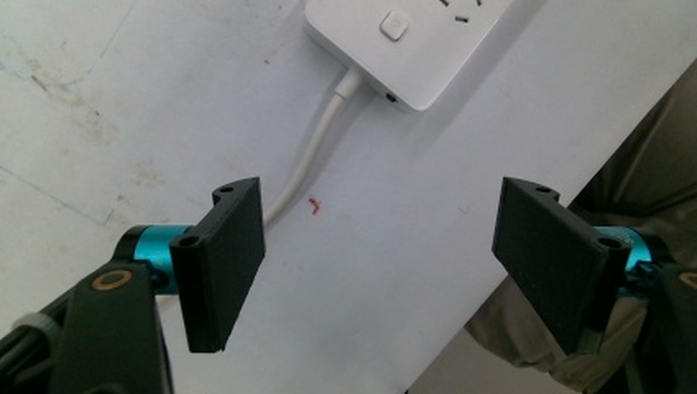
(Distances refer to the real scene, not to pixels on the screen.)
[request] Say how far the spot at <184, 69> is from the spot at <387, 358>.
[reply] Approximately 23.9 cm.
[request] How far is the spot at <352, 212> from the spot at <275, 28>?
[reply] Approximately 12.2 cm.
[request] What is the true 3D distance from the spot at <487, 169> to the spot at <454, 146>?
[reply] Approximately 2.9 cm.
